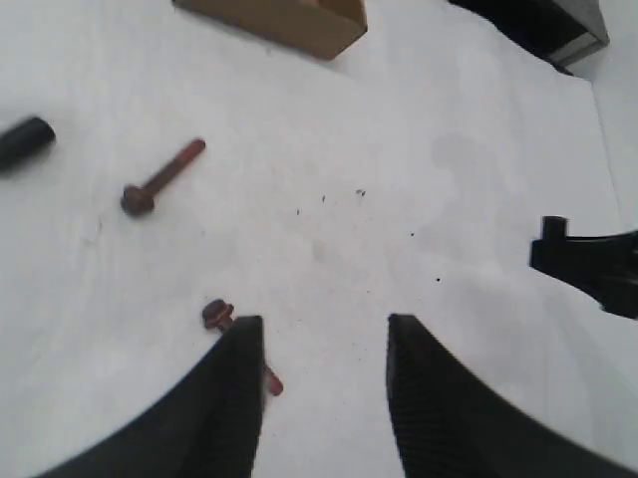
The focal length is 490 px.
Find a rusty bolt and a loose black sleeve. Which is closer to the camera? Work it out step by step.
Rusty bolt: at (216, 315), depth ≈ 29.3 cm
Loose black sleeve: at (22, 142), depth ≈ 25.0 cm
Compare the depths: 25.0 < 29.3
Closer: loose black sleeve
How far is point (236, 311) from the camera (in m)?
0.310
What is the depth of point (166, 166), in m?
0.303
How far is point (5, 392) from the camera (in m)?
0.223
